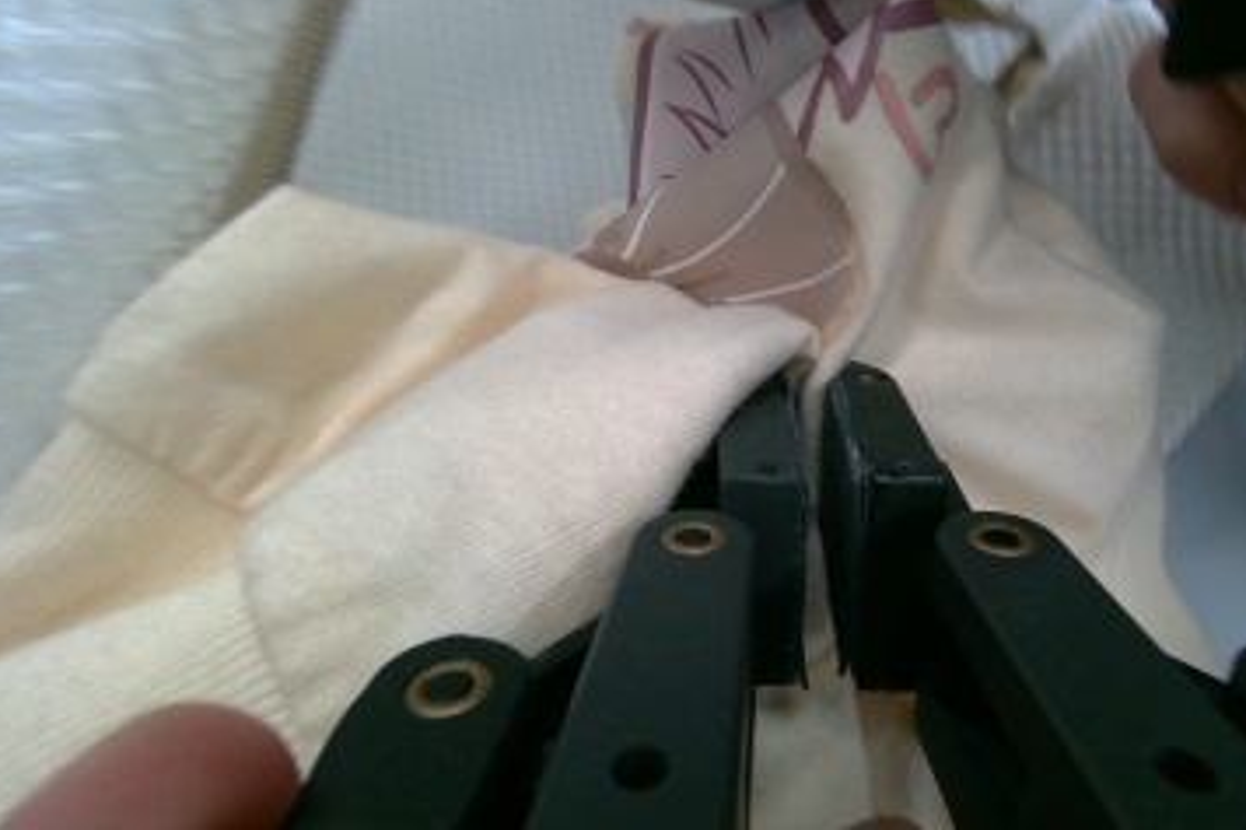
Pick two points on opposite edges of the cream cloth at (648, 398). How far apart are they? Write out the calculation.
True size ≈ 20.2 cm
Edges: (29, 477), (1161, 334)
Size in pixels = √((1161 - 29)² + (477 - 334)²) = 1141 px
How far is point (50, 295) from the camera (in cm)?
14.6
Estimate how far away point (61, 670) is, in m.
0.097
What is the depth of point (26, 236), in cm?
15.1
